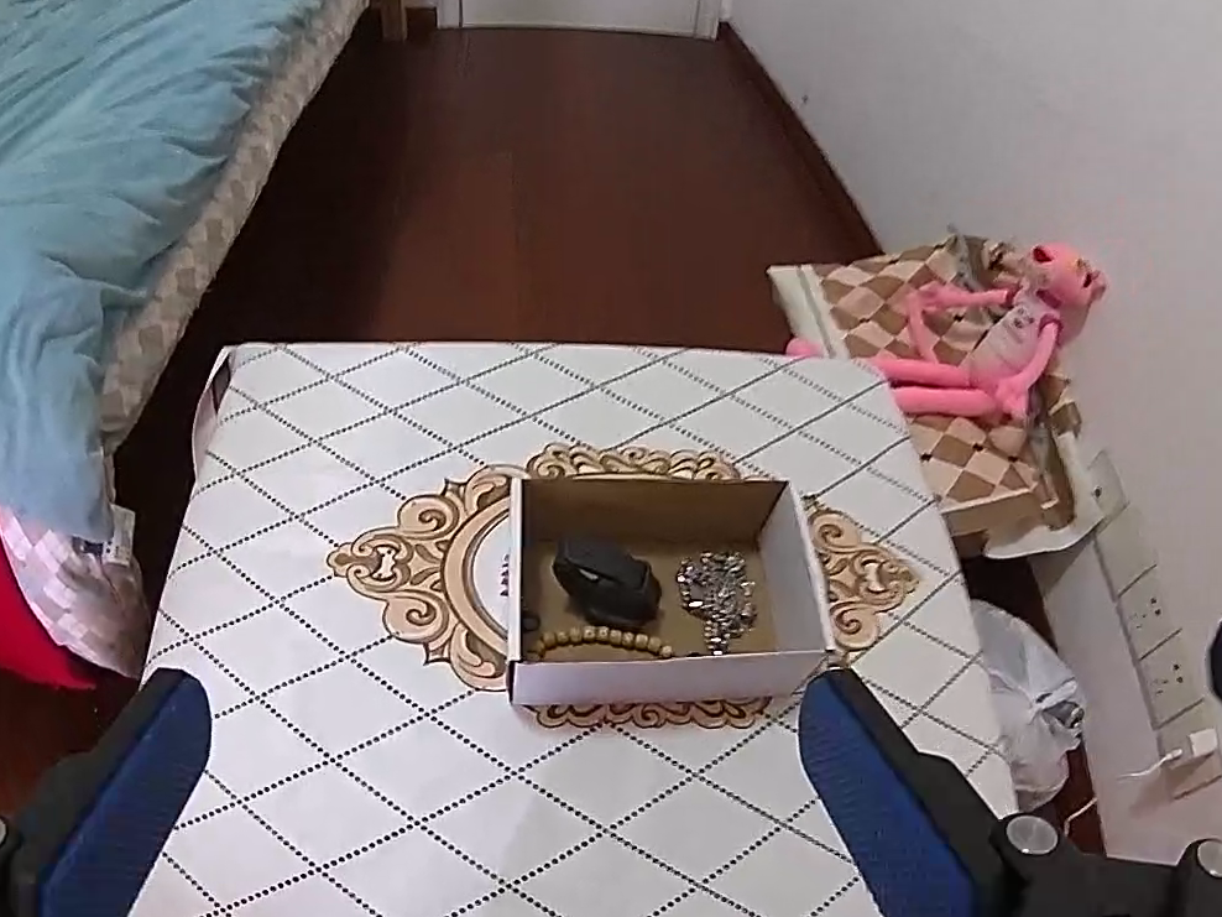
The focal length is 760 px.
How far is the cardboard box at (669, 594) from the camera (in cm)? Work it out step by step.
Actual span ≈ 13.6 cm
Opposite edges: (669, 479), (669, 702)
Apparent span = 702 - 479 = 223 px
Distance from the camera = focal length · actual span / apparent span = 760 · 13.6 / 223 = 46.3 cm
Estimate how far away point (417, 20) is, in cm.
220.2
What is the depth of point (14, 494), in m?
0.48
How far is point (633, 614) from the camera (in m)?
0.46
